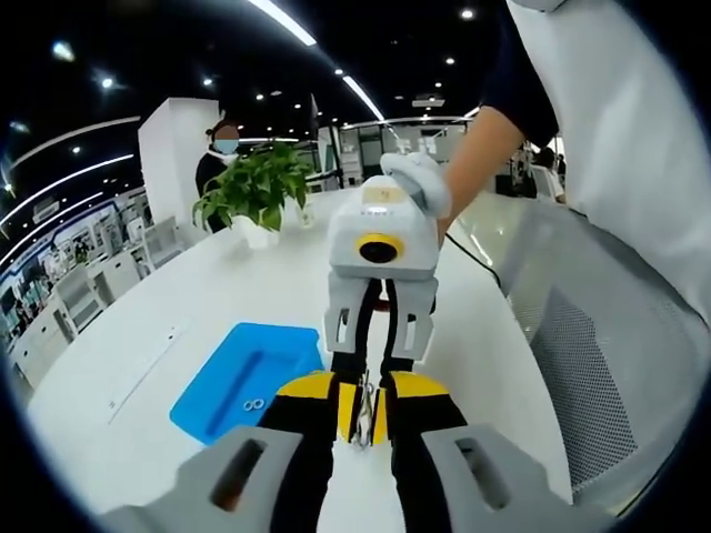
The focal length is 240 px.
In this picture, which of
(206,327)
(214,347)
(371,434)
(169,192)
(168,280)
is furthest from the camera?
(169,192)

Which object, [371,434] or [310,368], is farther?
[310,368]

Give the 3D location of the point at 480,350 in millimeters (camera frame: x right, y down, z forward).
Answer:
(147, 102, 247)

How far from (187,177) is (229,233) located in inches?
89.68

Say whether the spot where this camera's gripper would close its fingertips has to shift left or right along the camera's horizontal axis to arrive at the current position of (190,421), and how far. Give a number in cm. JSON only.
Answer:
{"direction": "left", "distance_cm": 18.1}

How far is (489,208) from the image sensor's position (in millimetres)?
3819

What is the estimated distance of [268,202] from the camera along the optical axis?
60.4cm

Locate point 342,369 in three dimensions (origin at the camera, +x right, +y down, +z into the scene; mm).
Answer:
(-12, 72, 154)

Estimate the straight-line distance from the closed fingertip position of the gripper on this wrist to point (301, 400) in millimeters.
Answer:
45

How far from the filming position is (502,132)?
206 mm

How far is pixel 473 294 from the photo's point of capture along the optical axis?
34.9 cm

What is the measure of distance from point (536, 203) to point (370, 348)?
35.3 centimetres

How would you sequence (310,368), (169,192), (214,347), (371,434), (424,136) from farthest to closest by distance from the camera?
(424,136)
(169,192)
(214,347)
(310,368)
(371,434)

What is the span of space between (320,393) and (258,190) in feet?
2.020

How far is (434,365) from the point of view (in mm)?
242

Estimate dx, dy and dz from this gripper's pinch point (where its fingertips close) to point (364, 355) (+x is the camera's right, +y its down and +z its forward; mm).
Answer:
(0, 7, 48)

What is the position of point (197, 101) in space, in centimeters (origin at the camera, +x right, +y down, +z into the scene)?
(-235.8, -239.8, 211.7)

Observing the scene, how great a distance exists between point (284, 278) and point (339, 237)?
395 mm

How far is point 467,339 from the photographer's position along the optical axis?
26.8 centimetres

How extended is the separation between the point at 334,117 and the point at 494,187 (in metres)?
4.065

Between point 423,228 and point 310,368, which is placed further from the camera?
point 310,368

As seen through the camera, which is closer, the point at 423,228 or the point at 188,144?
the point at 423,228

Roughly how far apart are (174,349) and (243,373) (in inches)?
7.17

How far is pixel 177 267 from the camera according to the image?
27.85 inches

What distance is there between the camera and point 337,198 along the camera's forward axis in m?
1.392

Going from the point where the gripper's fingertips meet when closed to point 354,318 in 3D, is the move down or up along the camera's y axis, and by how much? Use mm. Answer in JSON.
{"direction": "up", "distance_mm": 21}

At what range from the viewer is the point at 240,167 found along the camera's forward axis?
0.608m
